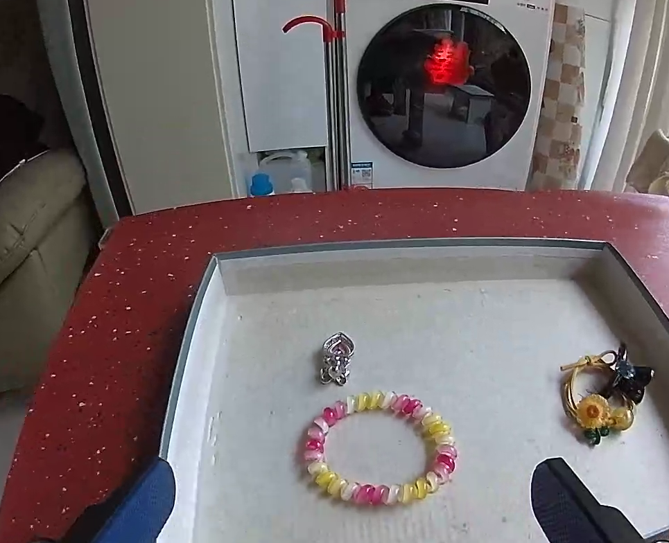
Of the red-handled mop at column 334, row 70 and the washing machine at column 444, row 70, the one with the larger depth is the washing machine.
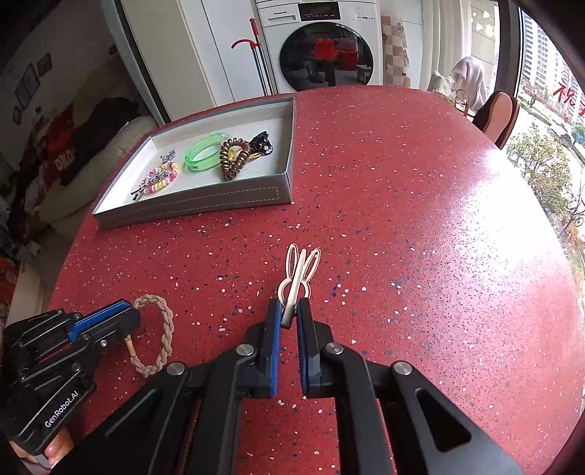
Of the black clip at column 261, row 143 and the red speckled round table at column 402, row 204, the one with the larger depth is the black clip.
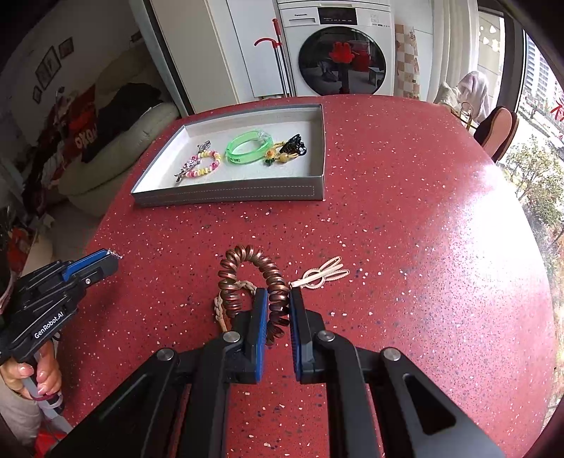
Of the point at column 221, row 166 and the point at column 141, row 91, the one with the larger depth is the point at column 141, row 91.
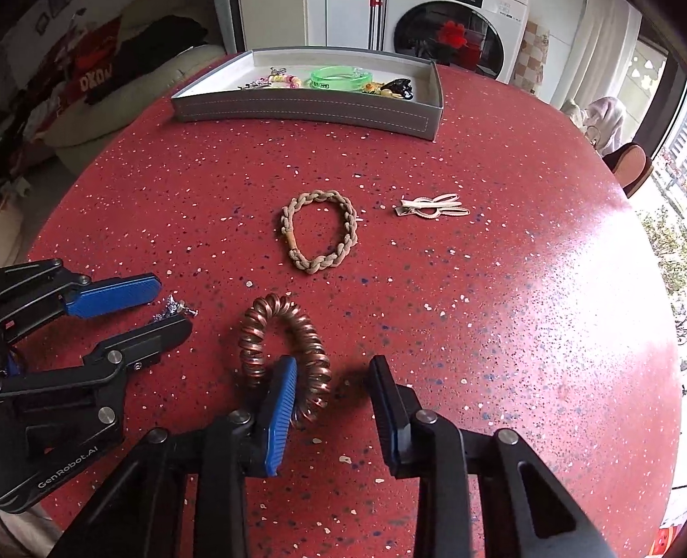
Of the point at column 306, row 343 and the grey tray at column 302, row 110, the one with the larger depth is the grey tray at column 302, row 110.
